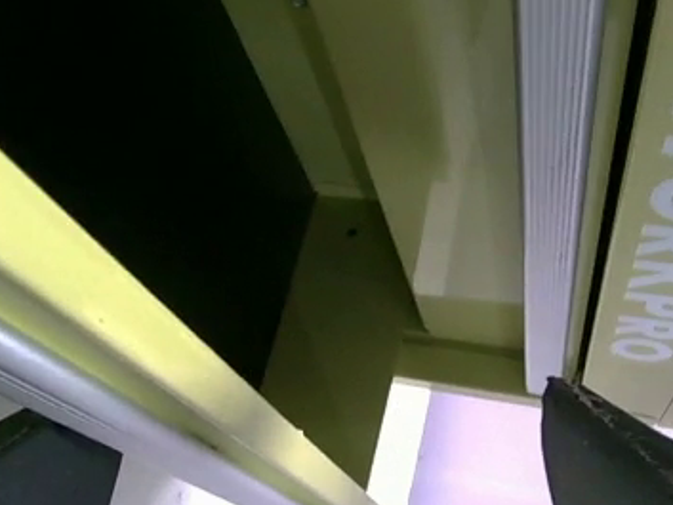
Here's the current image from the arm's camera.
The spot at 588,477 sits 11.6 centimeters from the camera.
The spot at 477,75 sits 14.7 centimeters from the camera.
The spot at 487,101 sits 15.5 centimeters from the camera.
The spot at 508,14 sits 13.0 centimeters from the camera.
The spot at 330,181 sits 32.3 centimeters from the camera.
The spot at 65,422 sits 11.3 centimeters from the camera.
